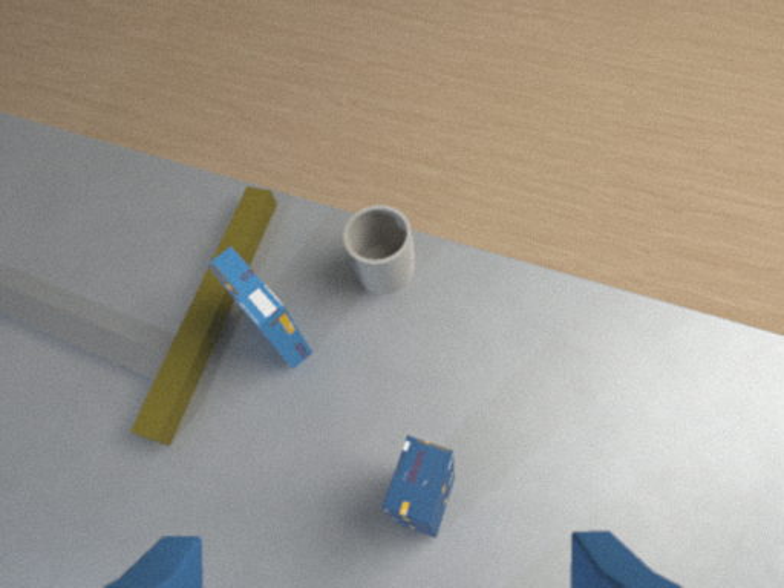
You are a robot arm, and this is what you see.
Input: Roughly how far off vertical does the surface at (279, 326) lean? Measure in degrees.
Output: 0
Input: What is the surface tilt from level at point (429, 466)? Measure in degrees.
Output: 0
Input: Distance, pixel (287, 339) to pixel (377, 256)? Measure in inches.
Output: 5.4
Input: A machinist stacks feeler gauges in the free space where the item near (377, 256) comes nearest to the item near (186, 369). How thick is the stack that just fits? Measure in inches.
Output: 4.3
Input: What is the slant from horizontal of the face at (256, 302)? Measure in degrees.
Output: 1
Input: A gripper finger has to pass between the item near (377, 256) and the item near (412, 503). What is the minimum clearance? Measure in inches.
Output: 6.5
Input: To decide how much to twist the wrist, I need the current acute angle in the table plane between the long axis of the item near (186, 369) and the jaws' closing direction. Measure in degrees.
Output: 73
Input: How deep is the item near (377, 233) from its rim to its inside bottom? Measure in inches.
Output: 2.3
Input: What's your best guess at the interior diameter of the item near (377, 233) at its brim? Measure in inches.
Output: 2.2
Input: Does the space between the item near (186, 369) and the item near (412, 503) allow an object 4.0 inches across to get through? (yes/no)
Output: yes
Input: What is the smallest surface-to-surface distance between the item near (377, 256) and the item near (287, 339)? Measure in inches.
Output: 3.1
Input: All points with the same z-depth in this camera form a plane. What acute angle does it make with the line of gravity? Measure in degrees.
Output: 63
